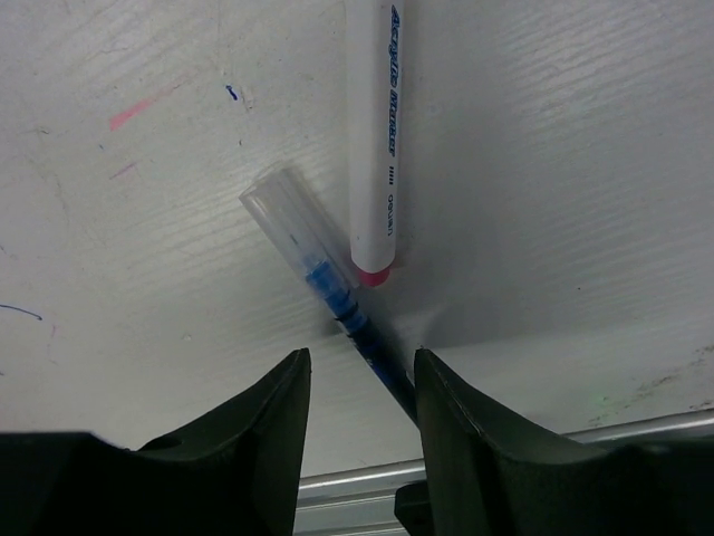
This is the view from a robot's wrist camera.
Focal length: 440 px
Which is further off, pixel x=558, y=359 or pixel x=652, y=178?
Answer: pixel x=558, y=359
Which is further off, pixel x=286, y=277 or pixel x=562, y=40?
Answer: pixel x=286, y=277
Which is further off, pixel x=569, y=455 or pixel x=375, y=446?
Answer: pixel x=375, y=446
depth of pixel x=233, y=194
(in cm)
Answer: about 13.2 centimetres
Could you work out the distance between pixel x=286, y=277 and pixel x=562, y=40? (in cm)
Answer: about 10.2 centimetres
